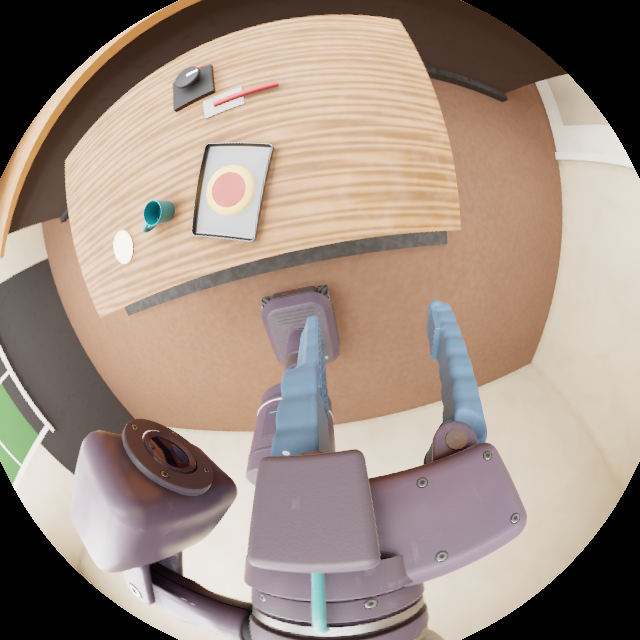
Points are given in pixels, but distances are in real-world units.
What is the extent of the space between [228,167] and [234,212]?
0.106 m

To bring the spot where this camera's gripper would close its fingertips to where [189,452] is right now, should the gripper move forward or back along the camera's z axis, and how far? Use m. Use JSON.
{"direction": "back", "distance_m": 0.139}

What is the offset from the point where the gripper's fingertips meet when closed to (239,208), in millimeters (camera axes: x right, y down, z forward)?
(-171, -246, 176)

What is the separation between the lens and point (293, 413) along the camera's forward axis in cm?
9.8

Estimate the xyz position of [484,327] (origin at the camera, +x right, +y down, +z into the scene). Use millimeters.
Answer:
(1489, 68, 1502)

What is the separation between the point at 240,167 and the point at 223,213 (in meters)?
0.107

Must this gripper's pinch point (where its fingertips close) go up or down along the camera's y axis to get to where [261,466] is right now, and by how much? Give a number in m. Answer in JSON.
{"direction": "down", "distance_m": 0.032}

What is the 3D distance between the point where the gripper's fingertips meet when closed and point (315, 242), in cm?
28.8

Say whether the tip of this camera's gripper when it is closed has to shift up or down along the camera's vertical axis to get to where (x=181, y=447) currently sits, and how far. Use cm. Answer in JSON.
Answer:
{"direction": "down", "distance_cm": 4.4}

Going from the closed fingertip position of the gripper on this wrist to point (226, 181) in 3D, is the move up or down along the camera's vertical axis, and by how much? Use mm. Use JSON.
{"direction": "up", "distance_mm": 301}

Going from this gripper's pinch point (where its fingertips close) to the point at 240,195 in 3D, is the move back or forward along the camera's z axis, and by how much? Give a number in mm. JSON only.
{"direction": "forward", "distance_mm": 159}

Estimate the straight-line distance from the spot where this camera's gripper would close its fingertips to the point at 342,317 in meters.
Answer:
1.227

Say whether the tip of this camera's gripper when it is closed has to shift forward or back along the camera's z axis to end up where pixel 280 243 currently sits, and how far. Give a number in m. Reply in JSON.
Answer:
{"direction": "forward", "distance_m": 0.226}

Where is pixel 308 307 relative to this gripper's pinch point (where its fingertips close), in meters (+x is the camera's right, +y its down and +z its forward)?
(-0.065, -0.080, 0.958)

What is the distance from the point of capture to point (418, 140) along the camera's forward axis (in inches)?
12.31

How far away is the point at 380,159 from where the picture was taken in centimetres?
34.3

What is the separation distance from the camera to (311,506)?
0.123ft

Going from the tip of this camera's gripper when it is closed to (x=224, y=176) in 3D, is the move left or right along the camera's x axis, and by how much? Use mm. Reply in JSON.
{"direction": "left", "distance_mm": 202}

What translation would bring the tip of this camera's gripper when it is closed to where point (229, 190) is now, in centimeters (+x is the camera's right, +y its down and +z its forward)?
(-19.1, -28.1, 15.1)

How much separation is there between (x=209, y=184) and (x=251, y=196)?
10.6cm
